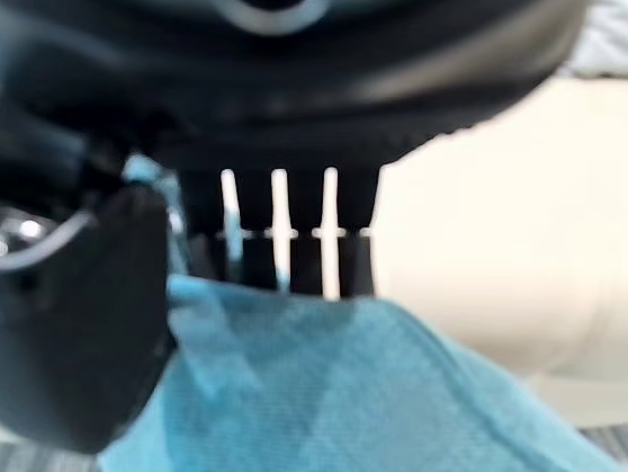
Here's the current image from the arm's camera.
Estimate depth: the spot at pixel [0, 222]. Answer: 5.5 cm
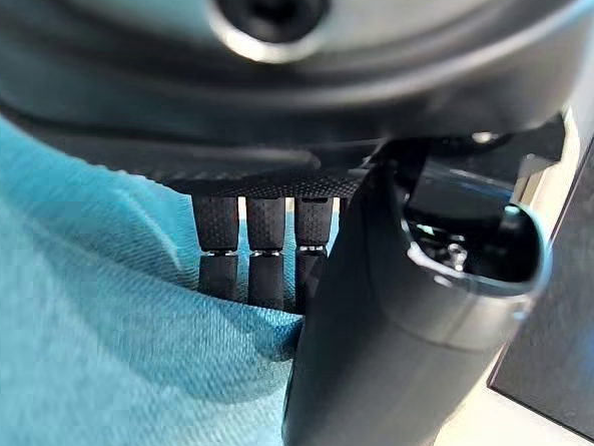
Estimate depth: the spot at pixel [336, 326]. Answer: 6.9 cm
